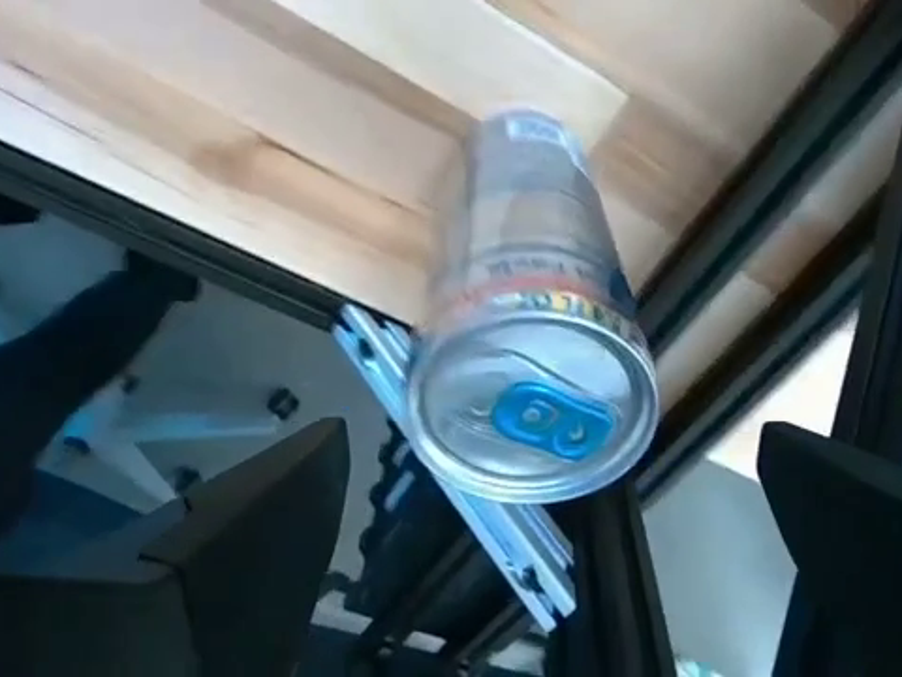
How far should you strafe to line up with the silver beverage can at pixel 528,407 (millimeters)?
Probably 7 mm left.
How far should I advance the hand so its fingertips are level with the silver beverage can at pixel 528,407 (millimeters)?
15 mm along the approach axis.
